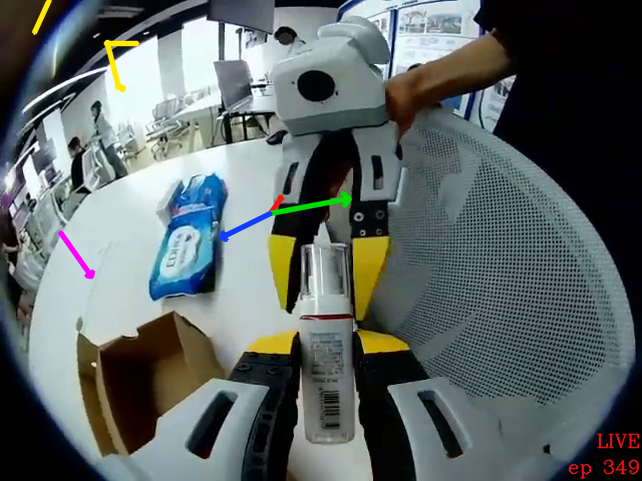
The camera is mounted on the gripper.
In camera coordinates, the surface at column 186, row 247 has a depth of 29.3 centimetres.
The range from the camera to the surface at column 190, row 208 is 34.4 centimetres.
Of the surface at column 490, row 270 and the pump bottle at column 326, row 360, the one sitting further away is the surface at column 490, row 270.
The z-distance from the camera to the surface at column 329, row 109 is 11.6 centimetres.
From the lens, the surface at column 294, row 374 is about 7.5 centimetres away.
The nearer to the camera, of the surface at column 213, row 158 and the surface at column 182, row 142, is the surface at column 213, row 158.
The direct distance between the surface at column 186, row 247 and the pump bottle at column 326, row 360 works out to 31.3 centimetres.
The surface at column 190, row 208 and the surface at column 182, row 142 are 365.4 centimetres apart.
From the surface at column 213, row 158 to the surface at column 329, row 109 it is 64.5 centimetres.
